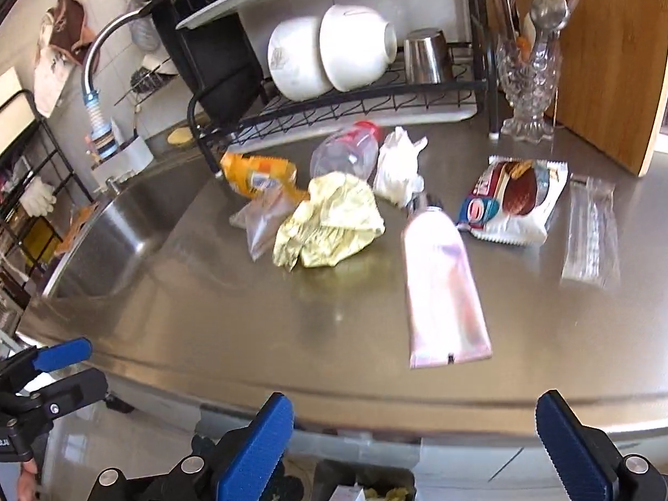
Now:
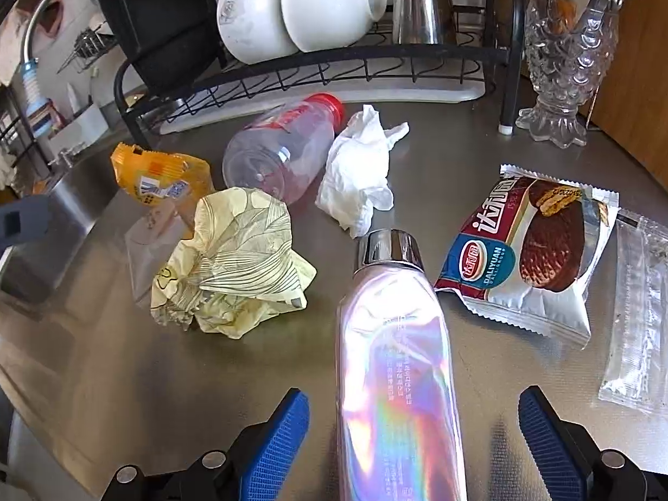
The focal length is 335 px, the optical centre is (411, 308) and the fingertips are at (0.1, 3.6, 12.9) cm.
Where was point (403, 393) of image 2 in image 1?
[442, 278]
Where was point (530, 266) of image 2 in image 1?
[508, 206]
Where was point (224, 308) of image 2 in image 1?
[327, 243]
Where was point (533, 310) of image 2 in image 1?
[512, 230]
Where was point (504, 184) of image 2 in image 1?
[490, 167]
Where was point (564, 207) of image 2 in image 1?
[524, 172]
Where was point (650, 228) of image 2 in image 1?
[596, 184]
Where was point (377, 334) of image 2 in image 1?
[424, 246]
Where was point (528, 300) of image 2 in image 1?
[508, 224]
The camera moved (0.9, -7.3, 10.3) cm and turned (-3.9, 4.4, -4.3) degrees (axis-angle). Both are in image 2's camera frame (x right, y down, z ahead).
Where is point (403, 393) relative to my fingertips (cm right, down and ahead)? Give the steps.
Same point in image 1: (442, 278)
Lens distortion: small
Without the rotation = (442, 278) rotated by (3.9, -4.4, 4.3) degrees = (419, 256)
Shift in y = 256 - 393 = -137 px
Pixels from centre = 256 - 308 = -52 px
Depth = (focal length × move down - pixels from centre × move ahead) / shift = (335 × (-7.3) - (-52) × 10.3) / (-137) = (-2445.5 - (-535.6)) / (-137) = -1909.9 / (-137) = 13.9 cm
Right of the camera = (x - centre x) × depth / focal length = (403 - 411) × 13.9 / 335 = -0.3 cm
Down from the camera = (y - centre y) × depth / focal length = (393 - 308) × 13.9 / 335 = 3.5 cm
From the fingertips = (right, down, depth) - fingertips = (-0.3, 3.5, 13.9) - (0.1, 3.6, 12.9) = (-0.4, -0.1, 1.0) cm
Is that point where the fingertips would close? maybe
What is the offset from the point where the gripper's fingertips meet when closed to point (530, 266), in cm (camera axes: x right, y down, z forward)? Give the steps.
Same point in image 1: (508, 206)
Lens distortion: too large to triangulate
Estimated depth ≈ 14.9 cm
Right of the camera ≈ 5.6 cm
Down from the camera ≈ -2.0 cm
From the fingertips = (right, down, depth) - fingertips = (5.6, -2.0, 14.9) - (0.1, 3.6, 12.9) = (5.5, -5.6, 2.0) cm
Is that point where the fingertips would close? no
